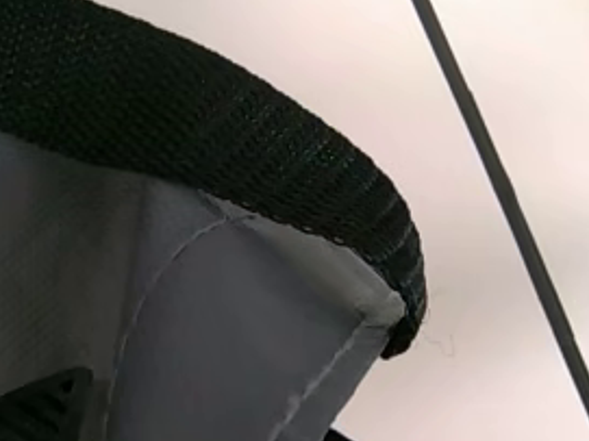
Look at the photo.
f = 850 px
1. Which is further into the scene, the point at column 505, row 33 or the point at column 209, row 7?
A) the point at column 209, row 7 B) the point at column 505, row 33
B)
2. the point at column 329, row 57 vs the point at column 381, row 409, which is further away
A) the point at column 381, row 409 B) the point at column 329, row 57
B)
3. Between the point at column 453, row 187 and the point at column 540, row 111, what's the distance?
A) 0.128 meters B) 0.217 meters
A)
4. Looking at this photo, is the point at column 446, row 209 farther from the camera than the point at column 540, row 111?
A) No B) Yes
A)
